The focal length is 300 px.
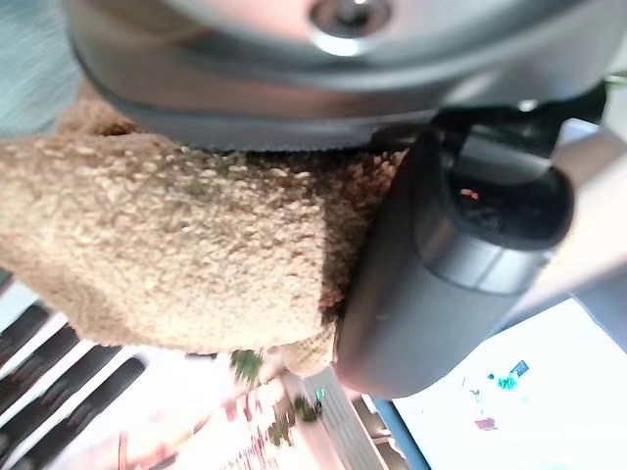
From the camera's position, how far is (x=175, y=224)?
0.068m

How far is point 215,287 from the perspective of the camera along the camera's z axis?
76 millimetres

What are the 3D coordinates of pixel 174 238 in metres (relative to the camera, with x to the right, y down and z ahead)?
(-0.036, -0.002, 0.069)

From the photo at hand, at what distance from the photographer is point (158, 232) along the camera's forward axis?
0.226ft

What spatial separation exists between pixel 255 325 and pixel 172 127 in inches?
2.13

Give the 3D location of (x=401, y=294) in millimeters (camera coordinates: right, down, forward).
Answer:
(16, 10, 65)

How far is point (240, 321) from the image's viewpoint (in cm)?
8.4

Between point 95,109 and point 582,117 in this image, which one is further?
point 95,109

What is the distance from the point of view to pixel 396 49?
4.1cm

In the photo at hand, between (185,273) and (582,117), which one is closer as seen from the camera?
(582,117)

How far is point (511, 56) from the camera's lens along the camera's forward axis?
41 millimetres

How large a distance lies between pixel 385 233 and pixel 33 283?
3.67 inches

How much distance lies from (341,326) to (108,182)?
6.8 centimetres

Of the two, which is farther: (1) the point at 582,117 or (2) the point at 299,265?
(2) the point at 299,265

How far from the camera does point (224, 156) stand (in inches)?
2.70

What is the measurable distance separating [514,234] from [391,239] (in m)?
0.023

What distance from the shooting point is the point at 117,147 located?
0.066 metres

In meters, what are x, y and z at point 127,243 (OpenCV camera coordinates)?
(-0.048, -0.001, 0.071)

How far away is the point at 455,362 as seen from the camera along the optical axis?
79 millimetres

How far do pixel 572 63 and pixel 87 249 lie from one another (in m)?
0.102
